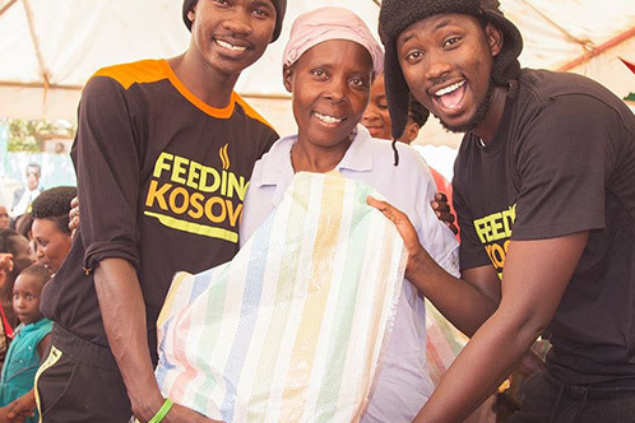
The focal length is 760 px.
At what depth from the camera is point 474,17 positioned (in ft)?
6.21

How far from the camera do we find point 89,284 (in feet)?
6.67

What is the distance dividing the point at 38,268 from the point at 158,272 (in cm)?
267

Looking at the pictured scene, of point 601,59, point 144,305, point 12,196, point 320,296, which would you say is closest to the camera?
point 320,296

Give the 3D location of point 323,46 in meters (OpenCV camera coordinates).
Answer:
(0.02, -0.48, 2.23)

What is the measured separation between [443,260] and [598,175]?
56 centimetres

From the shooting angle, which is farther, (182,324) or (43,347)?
(43,347)

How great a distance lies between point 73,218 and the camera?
2.38 m

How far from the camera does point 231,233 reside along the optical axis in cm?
214

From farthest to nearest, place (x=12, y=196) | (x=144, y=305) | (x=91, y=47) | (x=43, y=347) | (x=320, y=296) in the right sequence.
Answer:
(x=12, y=196), (x=91, y=47), (x=43, y=347), (x=144, y=305), (x=320, y=296)

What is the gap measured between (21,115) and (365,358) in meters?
5.76

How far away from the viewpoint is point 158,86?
6.88 feet

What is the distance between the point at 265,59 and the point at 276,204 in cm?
449

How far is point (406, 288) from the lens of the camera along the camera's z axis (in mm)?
1967

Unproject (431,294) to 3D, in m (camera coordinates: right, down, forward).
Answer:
(0.29, 0.21, 1.92)

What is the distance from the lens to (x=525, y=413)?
2.14 metres

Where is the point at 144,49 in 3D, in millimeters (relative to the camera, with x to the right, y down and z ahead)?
(-1495, -1407, 6585)

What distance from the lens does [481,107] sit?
6.27ft

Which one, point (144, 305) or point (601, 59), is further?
point (601, 59)

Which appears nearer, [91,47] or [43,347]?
[43,347]

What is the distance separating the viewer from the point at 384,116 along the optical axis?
3.51 meters

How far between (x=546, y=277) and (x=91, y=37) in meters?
5.47

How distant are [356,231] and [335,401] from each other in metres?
0.37
